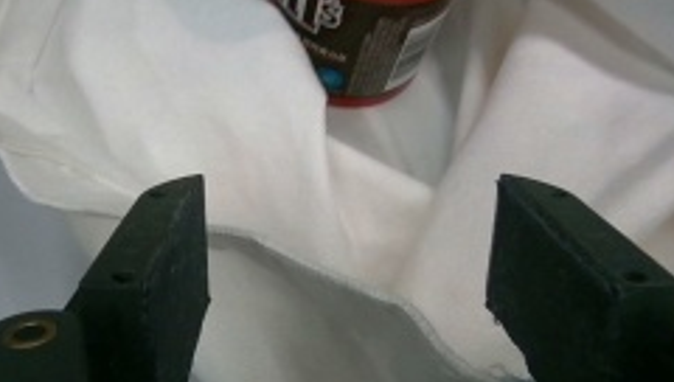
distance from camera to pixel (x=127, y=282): 7.2 centimeters
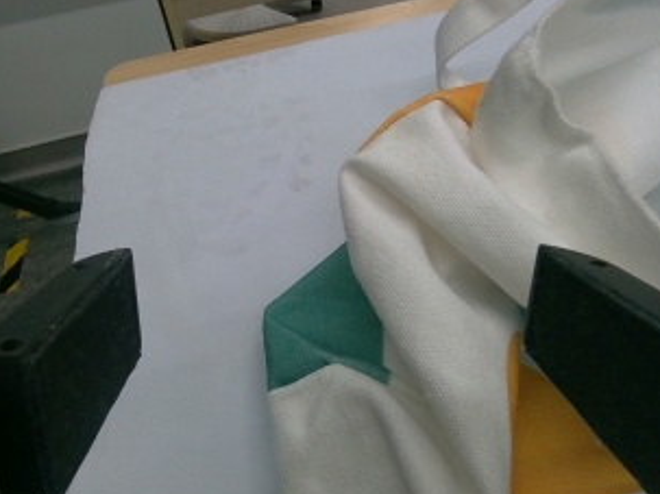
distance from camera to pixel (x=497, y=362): 12.6 centimeters
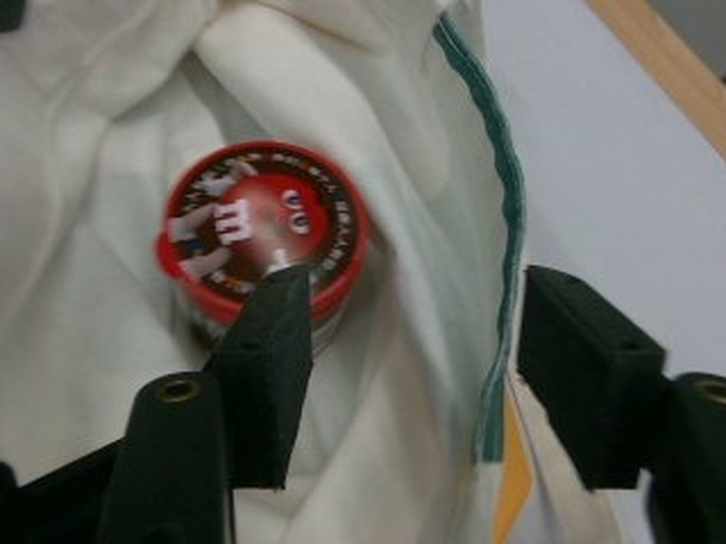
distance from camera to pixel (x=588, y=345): 7.6 centimeters
